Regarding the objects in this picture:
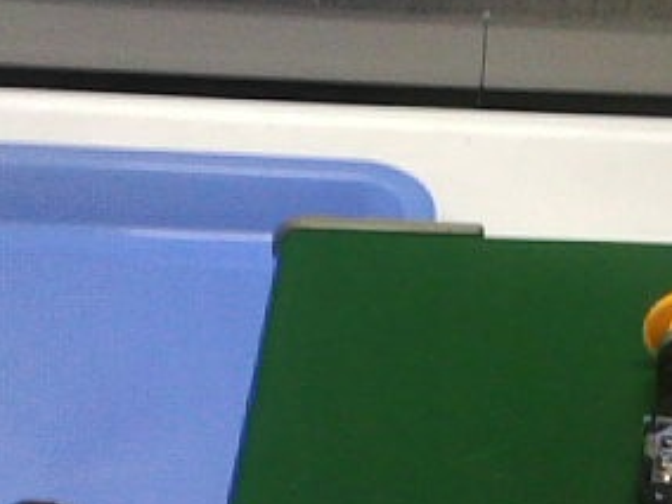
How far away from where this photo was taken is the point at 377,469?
1.187 feet

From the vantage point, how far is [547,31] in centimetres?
59.0

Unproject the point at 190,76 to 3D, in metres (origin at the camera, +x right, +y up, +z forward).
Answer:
(-0.077, 0.093, 0.638)

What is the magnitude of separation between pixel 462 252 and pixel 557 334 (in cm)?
5.4

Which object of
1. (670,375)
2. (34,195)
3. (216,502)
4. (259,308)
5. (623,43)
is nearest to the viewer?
(670,375)

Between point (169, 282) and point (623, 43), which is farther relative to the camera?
point (623, 43)

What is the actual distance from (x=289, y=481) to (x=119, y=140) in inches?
11.72

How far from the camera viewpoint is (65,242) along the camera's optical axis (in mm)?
552

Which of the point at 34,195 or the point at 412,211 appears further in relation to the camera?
the point at 34,195

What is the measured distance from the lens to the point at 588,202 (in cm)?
55.9

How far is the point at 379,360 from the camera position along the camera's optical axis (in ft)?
1.305

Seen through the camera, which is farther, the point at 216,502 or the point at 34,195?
the point at 34,195

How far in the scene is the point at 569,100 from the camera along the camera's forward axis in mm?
619

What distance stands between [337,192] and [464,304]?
135mm

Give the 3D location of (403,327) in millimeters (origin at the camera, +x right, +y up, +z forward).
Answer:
(24, -27, 409)

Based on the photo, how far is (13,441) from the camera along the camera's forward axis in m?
0.462

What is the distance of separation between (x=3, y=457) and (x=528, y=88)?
0.324m

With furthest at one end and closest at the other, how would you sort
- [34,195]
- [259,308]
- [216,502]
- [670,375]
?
[34,195] → [259,308] → [216,502] → [670,375]

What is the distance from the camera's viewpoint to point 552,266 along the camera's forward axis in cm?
42.8

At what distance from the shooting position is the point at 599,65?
600mm

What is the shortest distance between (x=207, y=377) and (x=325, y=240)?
8.5cm

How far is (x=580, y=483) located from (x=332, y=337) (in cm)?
10.4

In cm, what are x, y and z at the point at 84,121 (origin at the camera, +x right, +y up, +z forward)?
(-12.9, 6.7, 62.5)
